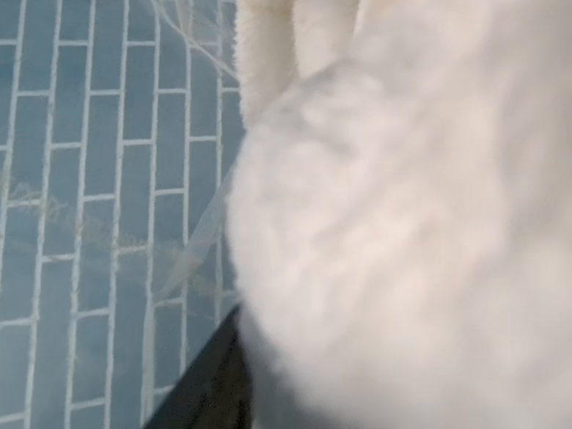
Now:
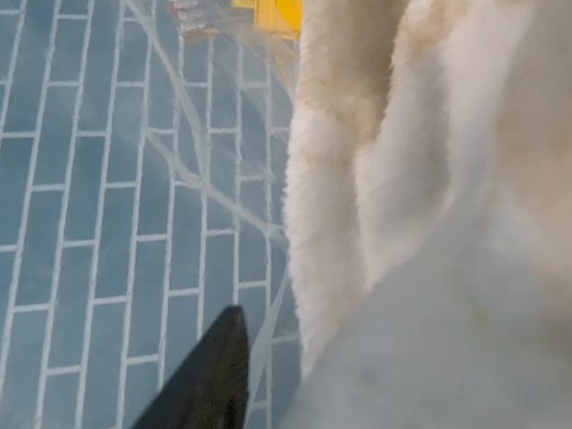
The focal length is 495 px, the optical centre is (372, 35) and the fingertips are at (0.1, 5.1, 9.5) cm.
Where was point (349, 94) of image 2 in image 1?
out of view
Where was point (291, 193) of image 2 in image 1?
[239, 40]
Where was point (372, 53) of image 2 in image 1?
out of view
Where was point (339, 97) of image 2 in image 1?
out of view
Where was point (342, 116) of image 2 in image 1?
out of view
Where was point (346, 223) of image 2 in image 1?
[285, 65]
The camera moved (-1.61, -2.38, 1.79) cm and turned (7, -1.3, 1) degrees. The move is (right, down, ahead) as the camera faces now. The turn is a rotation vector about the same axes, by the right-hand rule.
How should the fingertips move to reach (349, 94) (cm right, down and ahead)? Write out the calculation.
In image 1: out of view, so can't triangulate
Estimated depth ≈ 14.0 cm
Right of the camera ≈ -0.7 cm
Down from the camera ≈ 1.5 cm
Offset = (right, down, depth) - fingertips = (-0.7, 1.5, 14.0) - (0.1, 5.1, 9.5) = (-0.8, -3.6, 4.5) cm
If I closed now, would that point be between the fingertips? no
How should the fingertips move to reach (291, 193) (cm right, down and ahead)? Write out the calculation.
In image 1: (239, 40)
Lens distortion: small, but non-square pixels can throw off triangulation
Estimated depth ≈ 14.9 cm
Right of the camera ≈ -2.5 cm
Down from the camera ≈ 4.4 cm
Offset = (right, down, depth) - fingertips = (-2.5, 4.4, 14.9) - (0.1, 5.1, 9.5) = (-2.6, -0.7, 5.4) cm
If I closed now, would that point be between the fingertips? no
